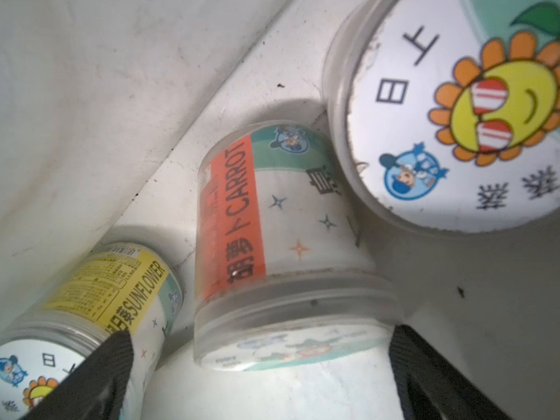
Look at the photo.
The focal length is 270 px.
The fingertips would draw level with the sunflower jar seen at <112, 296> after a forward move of 2.1 in.
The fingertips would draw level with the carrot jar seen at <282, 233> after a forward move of 0.6 in.
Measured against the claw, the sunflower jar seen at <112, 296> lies left.
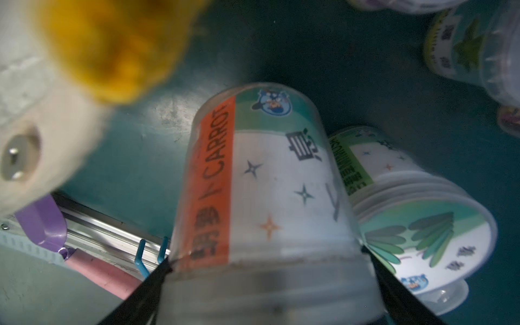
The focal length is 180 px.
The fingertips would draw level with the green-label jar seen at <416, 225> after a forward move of 0.3 in.
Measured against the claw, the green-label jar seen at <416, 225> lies right.
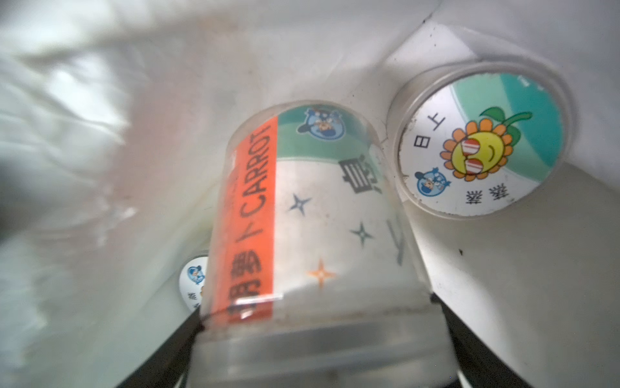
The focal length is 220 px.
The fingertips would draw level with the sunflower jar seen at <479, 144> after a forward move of 1.9 in.
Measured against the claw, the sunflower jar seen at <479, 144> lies right.
